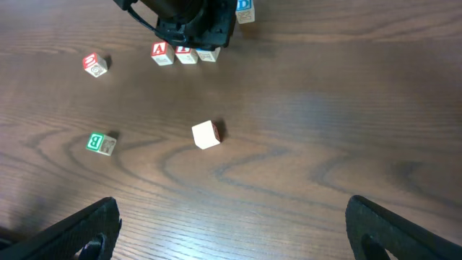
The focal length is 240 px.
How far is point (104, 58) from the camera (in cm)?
49.5
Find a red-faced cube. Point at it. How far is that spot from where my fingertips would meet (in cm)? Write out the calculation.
Where the fingertips would meet: at (228, 214), depth ~ 9.5 cm
Red-faced cube: at (186, 54), depth ~ 40.3 cm
Ahead = object depth - fingertip depth = 40.3 - 9.5 = 30.8 cm
Right of the fingertips ~ -7.3 cm
Down from the fingertips ~ -16.3 cm
Distance = sqrt(ahead**2 + right**2 + down**2) = sqrt(30.8**2 + (-7.3)**2 + (-16.3)**2) = 35.6 cm
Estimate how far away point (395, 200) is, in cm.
27.7
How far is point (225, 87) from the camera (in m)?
0.392
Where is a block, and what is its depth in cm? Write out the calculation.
Position in the image: (102, 143)
Edge pixels: (98, 152), (104, 134)
Span in the image = sqrt((104 - 98)**2 + (152 - 134)**2) = 19 px
Real span ~ 3.2 cm
Depth = focal length * real span / span in the image = 240 * 3.2 / 19 = 40.4 cm
